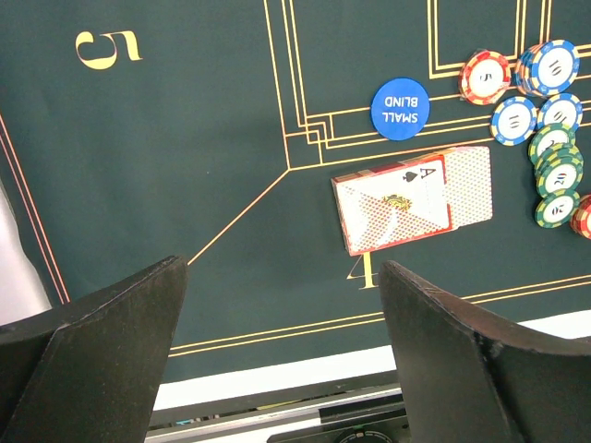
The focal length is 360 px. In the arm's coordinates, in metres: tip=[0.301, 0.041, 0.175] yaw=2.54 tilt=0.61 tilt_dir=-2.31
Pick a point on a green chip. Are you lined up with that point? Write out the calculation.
Green chip: pixel (555, 209)
Where the gripper would land if lowered vertically: (273, 191)
Gap right in the picture ≈ 0.254 m
Gap up in the picture ≈ -0.018 m
Picture right, in the arm's axes = (cos(yaw), sin(yaw)) = (cos(2.54), sin(2.54)) = (-0.824, 0.566)
Picture up, in the arm's axes = (-sin(yaw), cos(yaw)) = (-0.566, -0.824)
Move = gap right · picture right + gap up · picture up = 0.254 · (-0.824, 0.566) + (-0.018) · (-0.566, -0.824) = (-0.199, 0.159) m
Target = tip + move = (0.301, 0.041) + (-0.199, 0.159) = (0.102, 0.200) m
Distance to move = √((-0.199)² + 0.159²) = 0.255 m
Lined up (within 0.02 m)? 0.255 ≥ 0.02, so no
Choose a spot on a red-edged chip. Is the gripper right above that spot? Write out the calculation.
Red-edged chip: pixel (485, 77)
Where the gripper would land if lowered vertically: (273, 191)
Gap right in the picture ≈ 0.170 m
Gap up in the picture ≈ 0.091 m
Picture right, in the arm's axes = (cos(yaw), sin(yaw)) = (cos(2.54), sin(2.54)) = (-0.824, 0.566)
Picture up, in the arm's axes = (-sin(yaw), cos(yaw)) = (-0.566, -0.824)
Move = gap right · picture right + gap up · picture up = 0.170 · (-0.824, 0.566) + 0.091 · (-0.566, -0.824) = (-0.192, 0.021) m
Target = tip + move = (0.301, 0.041) + (-0.192, 0.021) = (0.109, 0.062) m
Distance to move = √((-0.192)² + 0.021²) = 0.193 m
Lined up (within 0.02 m)? 0.193 ≥ 0.02, so no
